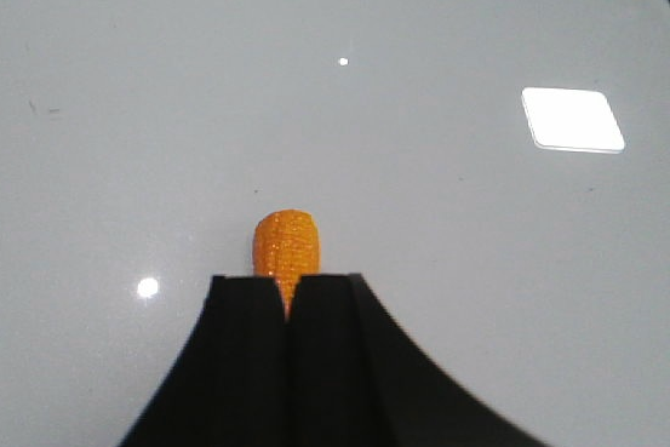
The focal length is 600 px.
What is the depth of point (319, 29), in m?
0.621
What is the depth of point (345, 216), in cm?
45.0
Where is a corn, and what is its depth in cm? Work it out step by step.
Position in the image: (286, 245)
Opposite edges: (253, 262), (319, 262)
Span in pixels = 319 - 253 = 66 px
Actual span ≈ 4.1 cm
Depth = focal length · actual span / span in pixels = 600 · 4.1 / 66 = 37.3 cm
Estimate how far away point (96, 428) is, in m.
0.342
